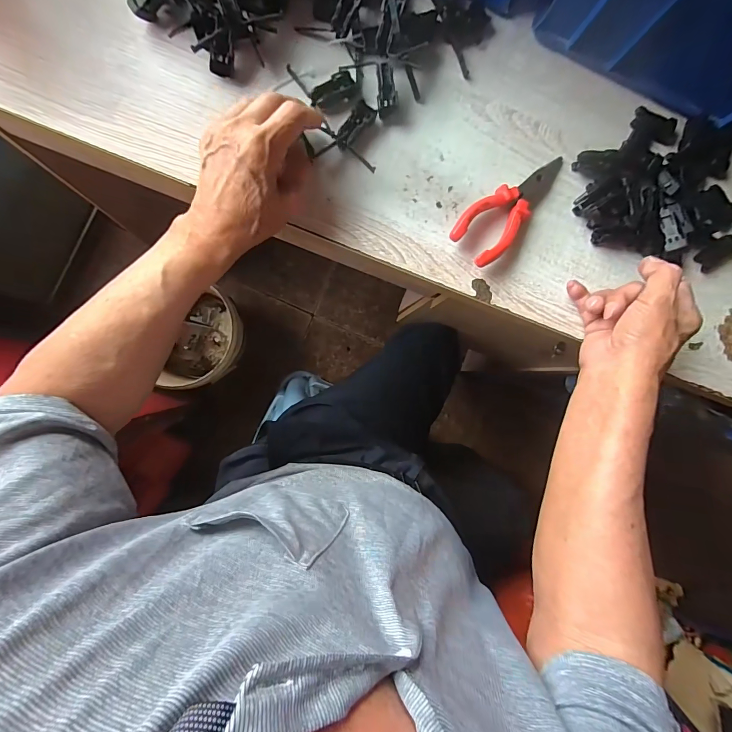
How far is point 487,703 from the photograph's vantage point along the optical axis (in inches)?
9.07

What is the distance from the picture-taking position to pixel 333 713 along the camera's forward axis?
16.3cm

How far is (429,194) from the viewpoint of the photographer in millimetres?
377

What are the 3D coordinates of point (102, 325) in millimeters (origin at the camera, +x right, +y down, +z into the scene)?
(-213, -32, 299)

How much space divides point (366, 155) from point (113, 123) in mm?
234

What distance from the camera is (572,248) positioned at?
39.5 centimetres

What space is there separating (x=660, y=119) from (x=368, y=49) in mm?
316

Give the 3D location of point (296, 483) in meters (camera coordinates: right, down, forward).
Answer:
(-0.072, 0.121, 0.380)

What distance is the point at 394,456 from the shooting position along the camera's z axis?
488 mm

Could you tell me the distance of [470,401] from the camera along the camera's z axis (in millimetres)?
1113

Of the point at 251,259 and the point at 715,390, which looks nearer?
the point at 715,390

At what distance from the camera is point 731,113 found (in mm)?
387

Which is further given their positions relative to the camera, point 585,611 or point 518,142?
point 518,142

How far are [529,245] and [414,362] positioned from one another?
267 millimetres

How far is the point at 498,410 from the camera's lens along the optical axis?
41.19 inches

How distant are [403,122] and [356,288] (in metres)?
0.759

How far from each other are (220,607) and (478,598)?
0.850 ft

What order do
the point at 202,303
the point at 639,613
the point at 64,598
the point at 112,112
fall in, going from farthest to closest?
the point at 202,303 > the point at 112,112 > the point at 639,613 > the point at 64,598

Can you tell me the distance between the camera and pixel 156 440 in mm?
851

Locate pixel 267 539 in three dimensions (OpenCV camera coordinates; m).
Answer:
(-0.072, 0.126, 0.270)

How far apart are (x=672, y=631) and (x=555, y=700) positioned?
3.187 feet

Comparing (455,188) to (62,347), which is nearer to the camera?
(62,347)

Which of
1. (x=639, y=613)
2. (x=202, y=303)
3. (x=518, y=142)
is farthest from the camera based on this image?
(x=202, y=303)
